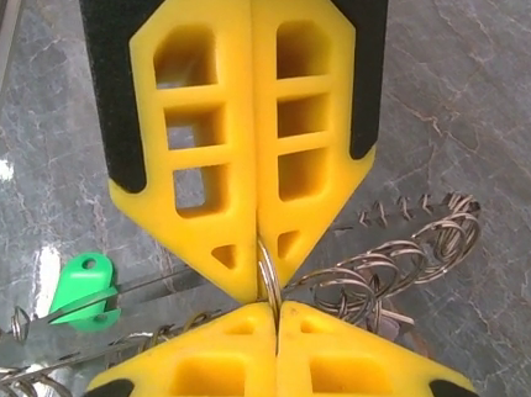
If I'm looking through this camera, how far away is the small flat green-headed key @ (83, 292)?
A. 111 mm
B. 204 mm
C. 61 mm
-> B
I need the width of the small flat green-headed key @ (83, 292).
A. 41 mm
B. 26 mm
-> B
